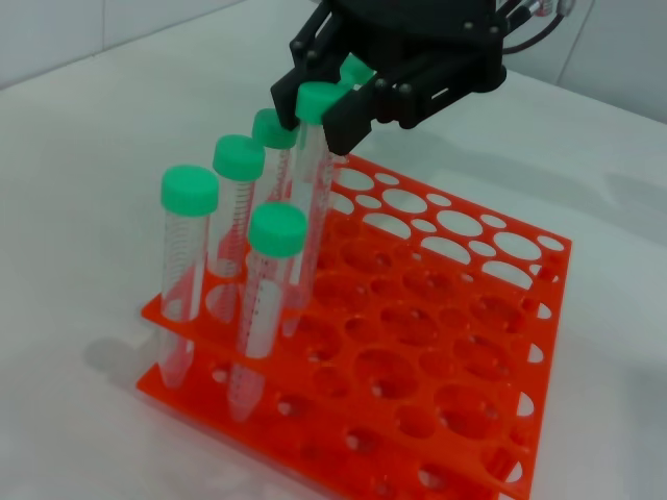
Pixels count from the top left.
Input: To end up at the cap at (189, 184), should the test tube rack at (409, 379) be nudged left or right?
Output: left
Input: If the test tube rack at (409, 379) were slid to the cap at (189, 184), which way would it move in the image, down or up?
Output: up
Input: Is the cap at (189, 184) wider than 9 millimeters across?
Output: yes
